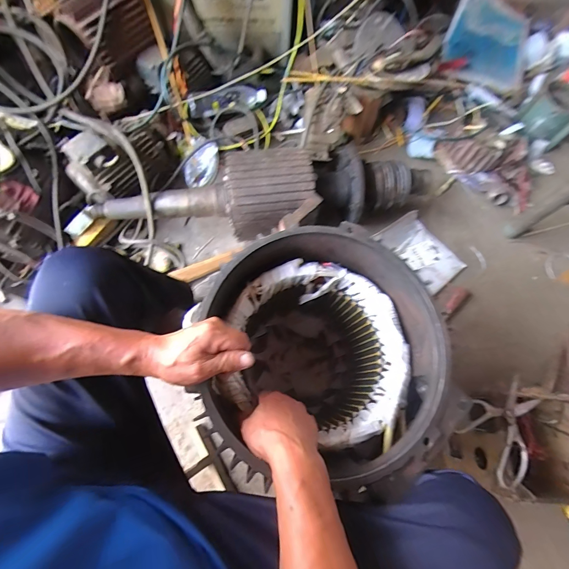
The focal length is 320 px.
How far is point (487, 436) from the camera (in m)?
0.589
